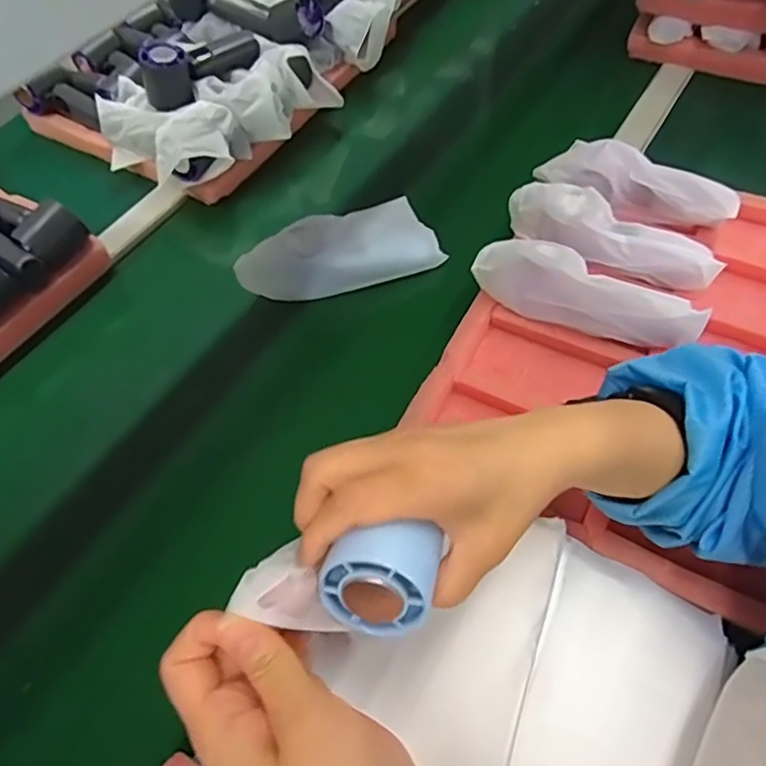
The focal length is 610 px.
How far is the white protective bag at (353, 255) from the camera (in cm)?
62.8
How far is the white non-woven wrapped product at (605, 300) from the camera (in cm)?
54.0
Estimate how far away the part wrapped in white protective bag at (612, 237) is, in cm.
58.3
